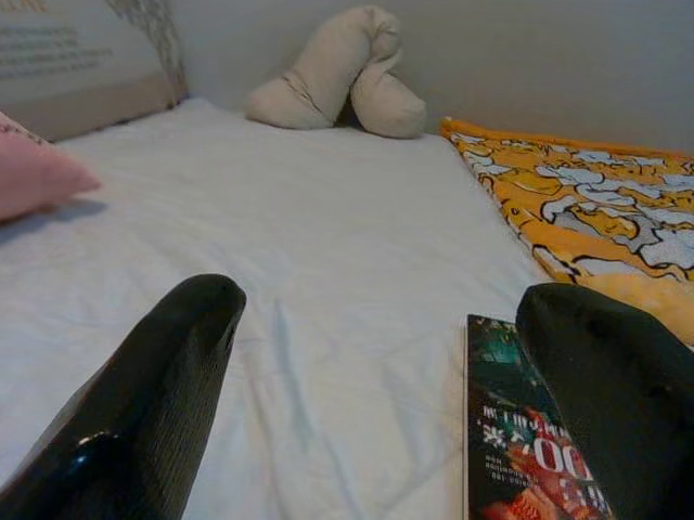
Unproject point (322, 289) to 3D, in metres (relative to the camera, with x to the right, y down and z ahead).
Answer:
(-0.023, 0.034, 0.452)

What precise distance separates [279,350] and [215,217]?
28.2cm

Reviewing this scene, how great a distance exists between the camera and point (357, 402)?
1.047ft

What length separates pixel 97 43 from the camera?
894 millimetres

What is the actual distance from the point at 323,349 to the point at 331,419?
75mm

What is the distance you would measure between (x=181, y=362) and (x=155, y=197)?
60.5 cm

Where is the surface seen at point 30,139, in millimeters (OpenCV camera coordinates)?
(-338, -127, 474)

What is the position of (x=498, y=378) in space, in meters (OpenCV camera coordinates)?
(0.121, 0.097, 0.350)

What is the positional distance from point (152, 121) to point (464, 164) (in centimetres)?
71.8

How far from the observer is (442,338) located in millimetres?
400

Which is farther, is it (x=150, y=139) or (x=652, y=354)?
(x=150, y=139)

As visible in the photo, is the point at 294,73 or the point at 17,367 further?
the point at 294,73

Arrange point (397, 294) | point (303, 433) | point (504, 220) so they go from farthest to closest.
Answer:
point (504, 220) → point (397, 294) → point (303, 433)

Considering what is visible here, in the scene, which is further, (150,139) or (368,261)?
(150,139)

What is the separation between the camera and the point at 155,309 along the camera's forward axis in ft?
0.268

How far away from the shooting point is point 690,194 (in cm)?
90.9

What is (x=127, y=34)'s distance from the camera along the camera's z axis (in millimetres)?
996

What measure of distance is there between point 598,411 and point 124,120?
1.095m

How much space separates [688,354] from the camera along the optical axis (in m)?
0.066

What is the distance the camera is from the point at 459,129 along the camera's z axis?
4.102 ft

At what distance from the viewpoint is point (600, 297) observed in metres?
0.085

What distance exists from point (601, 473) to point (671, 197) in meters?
1.029

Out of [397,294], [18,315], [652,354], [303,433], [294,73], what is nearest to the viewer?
[652,354]
